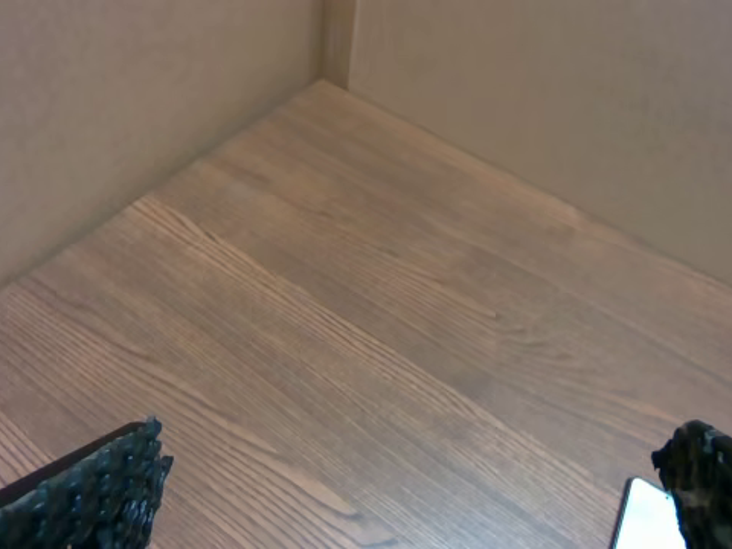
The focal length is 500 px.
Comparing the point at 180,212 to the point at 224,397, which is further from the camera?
the point at 180,212

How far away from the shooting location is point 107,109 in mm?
581

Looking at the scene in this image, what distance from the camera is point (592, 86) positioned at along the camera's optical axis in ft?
2.024

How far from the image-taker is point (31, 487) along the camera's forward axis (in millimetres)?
67

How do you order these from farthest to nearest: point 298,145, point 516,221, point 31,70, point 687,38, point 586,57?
1. point 298,145
2. point 516,221
3. point 586,57
4. point 687,38
5. point 31,70

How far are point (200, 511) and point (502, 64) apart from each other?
642 millimetres

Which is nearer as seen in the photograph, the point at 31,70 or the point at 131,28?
the point at 31,70

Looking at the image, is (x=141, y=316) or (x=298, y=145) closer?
(x=141, y=316)

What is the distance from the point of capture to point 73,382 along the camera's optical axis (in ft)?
1.694

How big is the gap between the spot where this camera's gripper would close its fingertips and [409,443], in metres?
0.431

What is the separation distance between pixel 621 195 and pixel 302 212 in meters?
0.451

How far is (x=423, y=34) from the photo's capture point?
0.713 m

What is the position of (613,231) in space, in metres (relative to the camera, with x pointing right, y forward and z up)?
(0.368, 0.710, 0.064)

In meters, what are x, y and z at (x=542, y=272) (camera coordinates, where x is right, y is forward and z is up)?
(0.237, 0.651, 0.003)

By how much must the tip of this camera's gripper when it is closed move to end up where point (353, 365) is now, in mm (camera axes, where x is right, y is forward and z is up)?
(-19, 454, -66)

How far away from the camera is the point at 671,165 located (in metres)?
0.617

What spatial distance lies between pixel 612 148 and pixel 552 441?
399 mm

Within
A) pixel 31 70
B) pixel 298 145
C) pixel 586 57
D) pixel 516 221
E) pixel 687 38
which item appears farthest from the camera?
pixel 298 145

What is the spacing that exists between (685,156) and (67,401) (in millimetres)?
758

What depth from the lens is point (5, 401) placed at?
0.500 m

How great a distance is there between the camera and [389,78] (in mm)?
792

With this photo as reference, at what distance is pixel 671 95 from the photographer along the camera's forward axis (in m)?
0.569

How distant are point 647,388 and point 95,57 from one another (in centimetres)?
71.5

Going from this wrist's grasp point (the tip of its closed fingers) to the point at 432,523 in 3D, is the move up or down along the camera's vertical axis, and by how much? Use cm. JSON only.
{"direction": "down", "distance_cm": 20.0}

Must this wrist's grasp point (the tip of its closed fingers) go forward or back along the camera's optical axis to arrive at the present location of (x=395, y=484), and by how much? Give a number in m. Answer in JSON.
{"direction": "forward", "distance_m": 0.382}

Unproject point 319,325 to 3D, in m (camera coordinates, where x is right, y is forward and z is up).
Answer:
(-0.052, 0.576, -0.059)

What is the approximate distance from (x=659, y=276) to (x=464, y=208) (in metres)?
0.289
